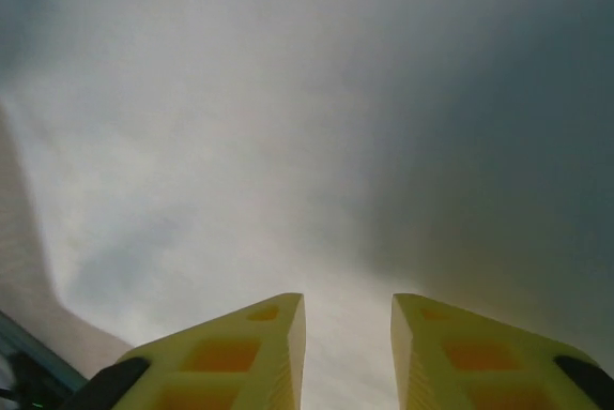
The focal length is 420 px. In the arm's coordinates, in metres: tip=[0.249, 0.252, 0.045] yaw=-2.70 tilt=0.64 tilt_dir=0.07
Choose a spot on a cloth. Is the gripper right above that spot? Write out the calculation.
Cloth: pixel (348, 103)
Going straight down, the gripper lands at: (402, 266)
Error right in the image: about -0.016 m
Error up in the image: about 0.044 m
Image right, in the arm's axes = (cos(yaw), sin(yaw)) = (cos(-2.70), sin(-2.70)) = (-0.904, -0.427)
Image up, in the arm's axes = (-sin(yaw), cos(yaw)) = (0.427, -0.904)
Move = error right * image right + error up * image up = -0.016 * (-0.904, -0.427) + 0.044 * (0.427, -0.904) = (0.033, -0.033) m
Goal = tip + move = (0.249, 0.252) + (0.033, -0.033) = (0.282, 0.219) m
Distance to move = sqrt(0.033^2 + (-0.033)^2) = 0.047 m
Lined up (within 0.02 m)? 0.047 >= 0.02, so no
